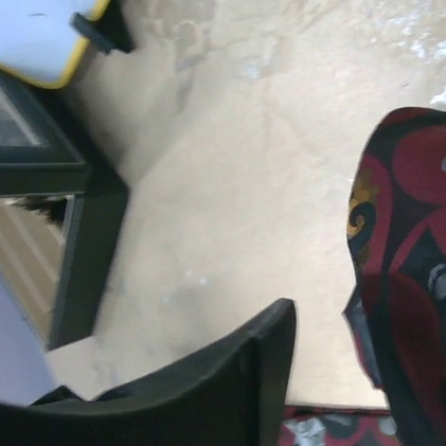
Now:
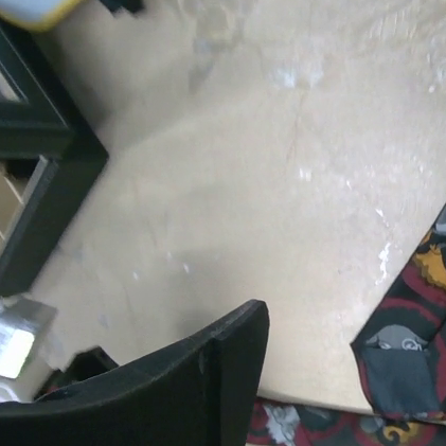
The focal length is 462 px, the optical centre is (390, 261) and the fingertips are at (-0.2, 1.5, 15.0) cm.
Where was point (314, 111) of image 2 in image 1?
[278, 96]
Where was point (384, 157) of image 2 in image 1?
[345, 123]
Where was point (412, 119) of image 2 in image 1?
[362, 76]
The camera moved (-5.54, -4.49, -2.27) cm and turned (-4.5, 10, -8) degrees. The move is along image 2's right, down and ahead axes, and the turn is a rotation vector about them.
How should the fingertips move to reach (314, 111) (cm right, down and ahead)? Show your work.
Match in image 1: (278, 96)
Lens distortion: small
Corrected for the turn = (278, 96) rotated by (4.5, -10, 8) degrees = (212, 21)
Disparity in x = 212 − 314 = -102 px
Pixels from centre = 212 − 390 = -178 px
Depth = (focal length × move right − pixels from centre × move ahead) ÷ disparity = (462 × (-5.54) − (-178) × (-2.27)) ÷ (-102) = (-2559.48 − 404.06) ÷ (-102) = -2963.54 ÷ (-102) = 29.1 cm
Right of the camera = (x − centre x) × depth ÷ focal length = (314 − 390) × 29.1 ÷ 462 = -4.8 cm
Down from the camera = (y − centre y) × depth ÷ focal length = (111 − 261) × 29.1 ÷ 462 = -9.4 cm
From the fingertips = (right, down, depth) − fingertips = (-4.8, -9.4, 29.1) − (-0.2, 1.5, 15.0) = (-4.6, -10.9, 14.1) cm
Would the fingertips close on that exact spot? no
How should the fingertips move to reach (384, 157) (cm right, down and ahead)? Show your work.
Match in image 1: (345, 123)
Lens distortion: small
Corrected for the turn = (345, 123) rotated by (4.5, -10, 8) degrees = (283, 67)
Disparity in x = 283 − 384 = -101 px
Pixels from centre = 283 − 390 = -107 px
Depth = (focal length × move right − pixels from centre × move ahead) ÷ disparity = (462 × (-5.54) − (-107) × (-2.27)) ÷ (-101) = (-2559.48 − 242.89) ÷ (-101) = -2802.37 ÷ (-101) = 27.7 cm
Right of the camera = (x − centre x) × depth ÷ focal length = (384 − 390) × 27.7 ÷ 462 = -0.4 cm
Down from the camera = (y − centre y) × depth ÷ focal length = (157 − 261) × 27.7 ÷ 462 = -6.2 cm
From the fingertips = (right, down, depth) − fingertips = (-0.4, -6.2, 27.7) − (-0.2, 1.5, 15.0) = (-0.2, -7.7, 12.7) cm
Would the fingertips close on that exact spot? no
